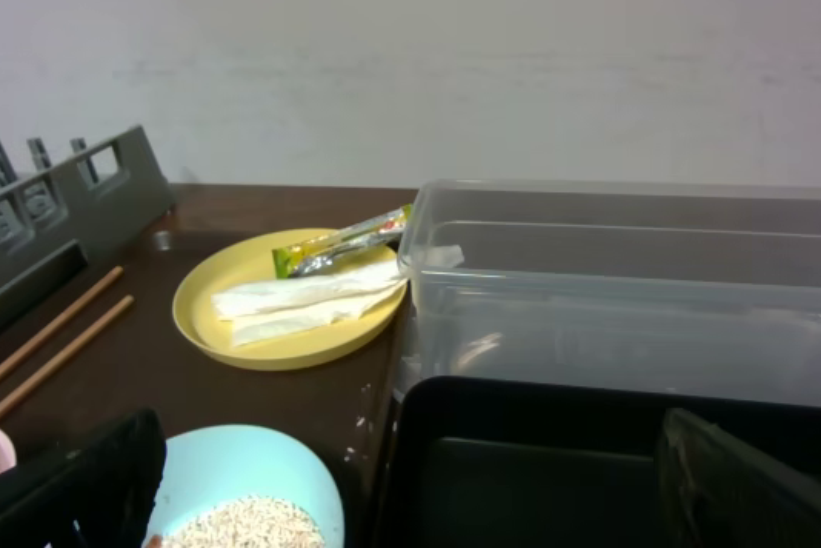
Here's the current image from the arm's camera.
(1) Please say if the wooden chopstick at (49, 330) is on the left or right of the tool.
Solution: Left
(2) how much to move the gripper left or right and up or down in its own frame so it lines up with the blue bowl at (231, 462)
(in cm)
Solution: 8.4 centimetres to the left / 11.5 centimetres down
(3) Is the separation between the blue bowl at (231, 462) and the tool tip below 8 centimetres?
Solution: No
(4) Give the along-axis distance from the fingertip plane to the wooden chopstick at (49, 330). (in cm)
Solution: 25.6 centimetres
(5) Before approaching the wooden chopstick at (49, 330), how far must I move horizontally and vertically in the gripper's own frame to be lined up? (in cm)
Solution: 27.6 centimetres to the left / 13.2 centimetres down
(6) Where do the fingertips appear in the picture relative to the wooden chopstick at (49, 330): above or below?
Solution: Below
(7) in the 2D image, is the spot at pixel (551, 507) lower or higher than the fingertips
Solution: Lower
